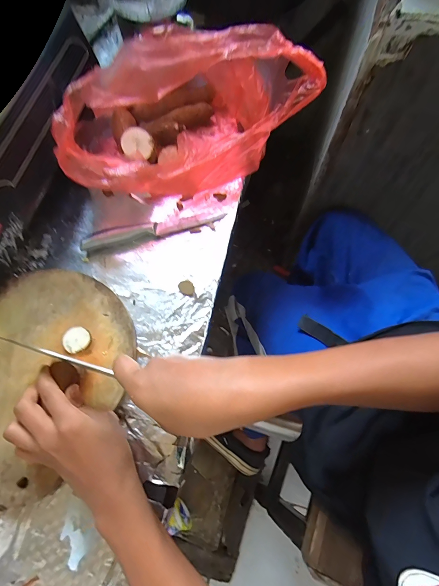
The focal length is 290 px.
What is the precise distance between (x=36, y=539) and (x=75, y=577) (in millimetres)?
56

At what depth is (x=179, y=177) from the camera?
0.40 m

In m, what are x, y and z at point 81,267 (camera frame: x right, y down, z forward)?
(-0.201, -0.037, 0.418)

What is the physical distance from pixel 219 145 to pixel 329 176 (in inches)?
12.03

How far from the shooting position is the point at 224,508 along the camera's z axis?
0.78m

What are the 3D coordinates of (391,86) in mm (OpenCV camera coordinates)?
(269, -324, 449)

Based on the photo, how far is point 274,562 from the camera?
0.76 m

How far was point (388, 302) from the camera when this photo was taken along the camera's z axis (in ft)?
1.51

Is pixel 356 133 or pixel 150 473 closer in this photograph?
pixel 150 473

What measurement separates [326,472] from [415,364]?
7.57 inches

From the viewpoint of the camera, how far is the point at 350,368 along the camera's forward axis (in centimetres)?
23.4

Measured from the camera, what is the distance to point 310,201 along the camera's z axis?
71.8 centimetres

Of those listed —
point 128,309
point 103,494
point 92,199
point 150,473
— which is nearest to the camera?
point 103,494

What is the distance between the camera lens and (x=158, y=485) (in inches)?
12.70

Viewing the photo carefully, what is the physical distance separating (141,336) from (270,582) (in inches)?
32.29

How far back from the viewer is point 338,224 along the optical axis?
61.0 cm

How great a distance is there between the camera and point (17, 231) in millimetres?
372

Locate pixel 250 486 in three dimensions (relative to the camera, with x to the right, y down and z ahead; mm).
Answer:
(87, 548, 809)

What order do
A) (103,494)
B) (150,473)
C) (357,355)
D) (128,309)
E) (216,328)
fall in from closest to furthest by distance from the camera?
(357,355)
(103,494)
(150,473)
(128,309)
(216,328)

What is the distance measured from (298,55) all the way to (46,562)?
0.64 m

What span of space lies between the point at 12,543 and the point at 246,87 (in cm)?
63.4

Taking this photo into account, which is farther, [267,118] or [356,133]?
[356,133]

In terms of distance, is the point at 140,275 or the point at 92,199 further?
the point at 92,199
